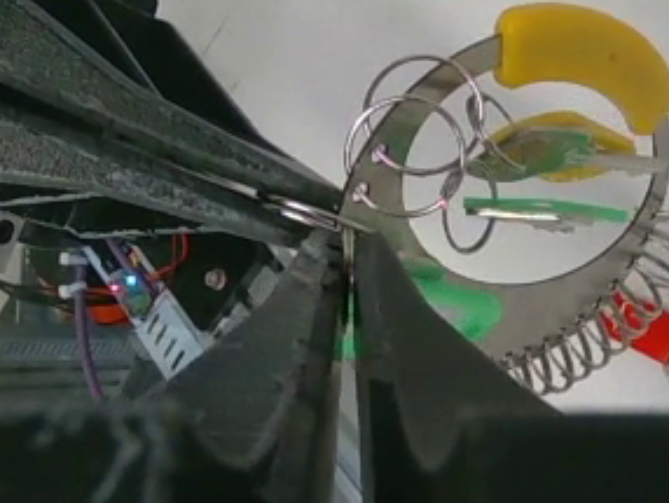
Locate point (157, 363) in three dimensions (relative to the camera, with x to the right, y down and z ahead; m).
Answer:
(-0.115, 0.072, 0.613)

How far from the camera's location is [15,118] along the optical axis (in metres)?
0.157

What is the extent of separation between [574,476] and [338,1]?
0.534m

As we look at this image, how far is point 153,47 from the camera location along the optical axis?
205mm

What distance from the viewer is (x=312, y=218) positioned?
0.543 feet

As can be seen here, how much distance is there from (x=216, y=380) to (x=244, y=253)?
0.477 m

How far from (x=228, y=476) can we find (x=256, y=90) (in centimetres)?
54.8

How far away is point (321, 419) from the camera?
8.3cm

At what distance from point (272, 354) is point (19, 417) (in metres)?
0.059

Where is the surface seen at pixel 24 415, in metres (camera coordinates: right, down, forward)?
(-0.012, 0.006, 0.036)

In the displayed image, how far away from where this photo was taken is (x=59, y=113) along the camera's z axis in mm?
159

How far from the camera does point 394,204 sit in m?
0.170

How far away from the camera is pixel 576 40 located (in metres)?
0.188

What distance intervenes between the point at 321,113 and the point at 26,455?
516mm

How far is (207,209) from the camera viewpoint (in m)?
0.159

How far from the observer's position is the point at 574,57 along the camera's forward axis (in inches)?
7.43

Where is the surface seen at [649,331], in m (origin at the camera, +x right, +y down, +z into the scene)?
(0.141, 0.035, 0.411)
